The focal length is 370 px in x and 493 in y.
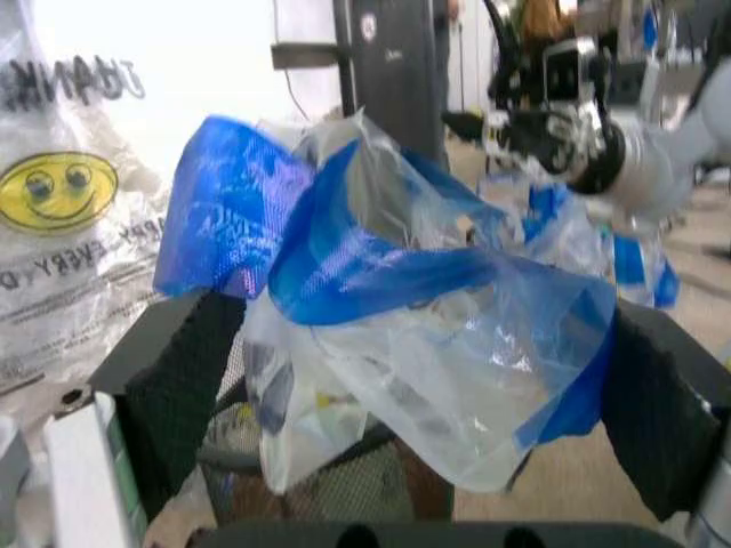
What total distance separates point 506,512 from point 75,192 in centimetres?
59.7

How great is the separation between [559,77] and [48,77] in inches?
21.11

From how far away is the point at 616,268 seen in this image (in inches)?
30.59

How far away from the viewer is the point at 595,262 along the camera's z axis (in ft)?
2.19

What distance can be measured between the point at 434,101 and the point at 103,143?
683 mm

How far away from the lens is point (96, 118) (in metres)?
0.41

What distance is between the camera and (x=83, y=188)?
0.41m

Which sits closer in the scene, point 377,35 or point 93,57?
point 93,57

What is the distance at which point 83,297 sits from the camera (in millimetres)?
400

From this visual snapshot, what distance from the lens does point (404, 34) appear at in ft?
2.77

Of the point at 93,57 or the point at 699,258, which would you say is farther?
the point at 699,258

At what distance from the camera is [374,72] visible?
87.8 centimetres

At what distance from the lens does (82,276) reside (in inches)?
15.85

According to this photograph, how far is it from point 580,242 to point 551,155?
0.39 m

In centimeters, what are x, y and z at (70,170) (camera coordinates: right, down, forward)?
(-32.2, -8.8, 40.2)

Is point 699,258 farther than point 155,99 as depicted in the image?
Yes

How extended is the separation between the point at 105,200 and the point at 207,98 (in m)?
0.28

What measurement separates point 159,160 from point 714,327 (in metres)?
0.97

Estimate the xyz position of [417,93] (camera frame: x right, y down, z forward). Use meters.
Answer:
(0.125, -0.323, 0.869)

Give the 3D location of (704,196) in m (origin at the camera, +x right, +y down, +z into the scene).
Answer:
(1.183, -0.210, 1.287)

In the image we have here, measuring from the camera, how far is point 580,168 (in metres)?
0.39
